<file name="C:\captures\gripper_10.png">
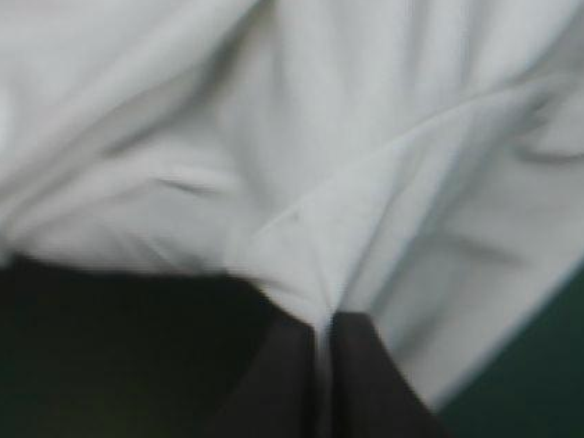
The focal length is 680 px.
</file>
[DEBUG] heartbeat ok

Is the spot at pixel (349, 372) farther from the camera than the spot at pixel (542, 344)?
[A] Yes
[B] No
B

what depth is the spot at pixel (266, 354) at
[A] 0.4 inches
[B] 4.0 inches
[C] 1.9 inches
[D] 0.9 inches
B

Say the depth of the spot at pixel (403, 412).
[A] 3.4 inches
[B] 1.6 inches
A

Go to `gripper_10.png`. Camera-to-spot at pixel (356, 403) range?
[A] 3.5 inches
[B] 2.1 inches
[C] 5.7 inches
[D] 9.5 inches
A

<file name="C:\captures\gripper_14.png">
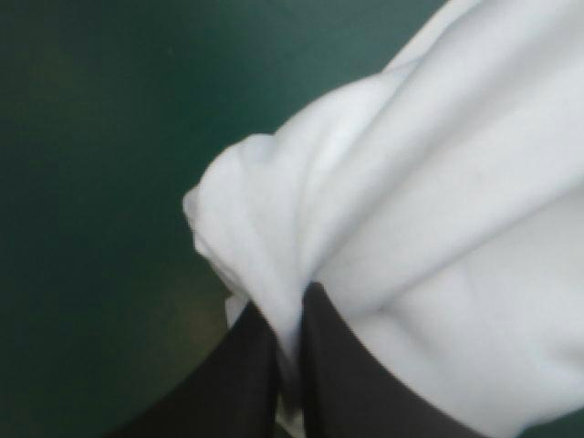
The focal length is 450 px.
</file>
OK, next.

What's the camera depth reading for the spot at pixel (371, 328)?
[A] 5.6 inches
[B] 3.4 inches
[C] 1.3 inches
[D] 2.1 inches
A

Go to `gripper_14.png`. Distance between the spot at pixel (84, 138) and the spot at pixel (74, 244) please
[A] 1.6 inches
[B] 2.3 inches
A

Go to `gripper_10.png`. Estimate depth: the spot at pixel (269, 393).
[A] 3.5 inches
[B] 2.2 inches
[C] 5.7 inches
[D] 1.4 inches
A

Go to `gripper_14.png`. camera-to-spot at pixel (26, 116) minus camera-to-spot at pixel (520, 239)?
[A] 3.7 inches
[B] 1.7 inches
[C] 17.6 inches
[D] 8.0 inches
B

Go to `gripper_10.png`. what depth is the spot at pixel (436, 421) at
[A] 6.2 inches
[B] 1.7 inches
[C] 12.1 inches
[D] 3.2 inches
D

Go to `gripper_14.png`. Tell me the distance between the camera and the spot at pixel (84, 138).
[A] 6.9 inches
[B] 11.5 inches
A

